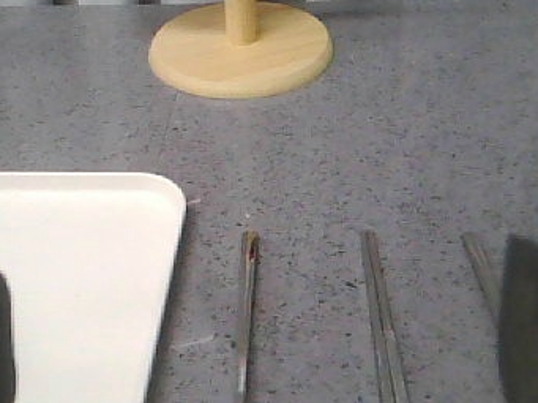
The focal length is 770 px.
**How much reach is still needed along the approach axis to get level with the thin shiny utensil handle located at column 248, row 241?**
About 11.3 in, forward only.

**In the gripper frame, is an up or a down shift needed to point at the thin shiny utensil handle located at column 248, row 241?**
Move the gripper down.

